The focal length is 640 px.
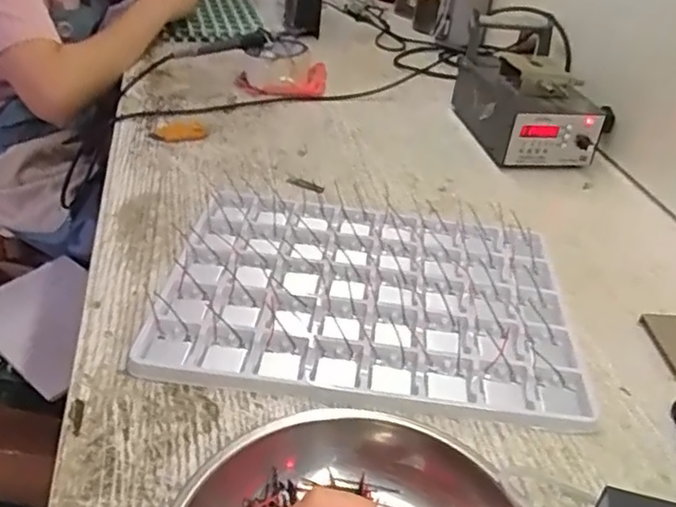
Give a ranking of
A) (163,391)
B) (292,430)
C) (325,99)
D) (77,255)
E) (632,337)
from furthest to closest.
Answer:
(77,255), (325,99), (632,337), (163,391), (292,430)

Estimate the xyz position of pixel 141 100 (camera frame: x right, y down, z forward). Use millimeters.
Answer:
(-237, -184, 773)

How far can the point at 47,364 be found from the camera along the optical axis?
84.0 centimetres

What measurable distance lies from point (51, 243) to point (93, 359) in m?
0.669

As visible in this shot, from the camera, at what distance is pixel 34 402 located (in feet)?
2.888

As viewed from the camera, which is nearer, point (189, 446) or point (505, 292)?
point (189, 446)

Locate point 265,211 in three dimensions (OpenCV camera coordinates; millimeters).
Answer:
(-66, -38, 582)

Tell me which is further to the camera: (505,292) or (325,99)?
(325,99)

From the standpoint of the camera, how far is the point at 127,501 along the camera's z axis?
34.9 centimetres

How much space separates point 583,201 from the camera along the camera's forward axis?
66.9cm

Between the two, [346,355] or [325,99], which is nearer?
[346,355]

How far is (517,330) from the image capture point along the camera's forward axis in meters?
0.477

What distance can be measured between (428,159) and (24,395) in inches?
25.01

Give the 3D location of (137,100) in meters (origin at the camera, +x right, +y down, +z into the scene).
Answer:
(-0.242, -0.184, 0.773)

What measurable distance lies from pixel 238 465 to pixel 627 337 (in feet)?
1.054

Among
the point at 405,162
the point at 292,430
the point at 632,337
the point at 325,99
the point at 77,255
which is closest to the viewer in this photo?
the point at 292,430

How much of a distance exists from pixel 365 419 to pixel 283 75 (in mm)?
556

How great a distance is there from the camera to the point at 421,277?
524 mm

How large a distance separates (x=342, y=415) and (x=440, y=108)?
0.555 m

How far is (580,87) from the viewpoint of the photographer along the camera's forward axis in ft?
2.362

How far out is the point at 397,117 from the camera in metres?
0.799

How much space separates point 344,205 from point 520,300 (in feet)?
0.631

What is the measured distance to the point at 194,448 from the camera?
0.381 m
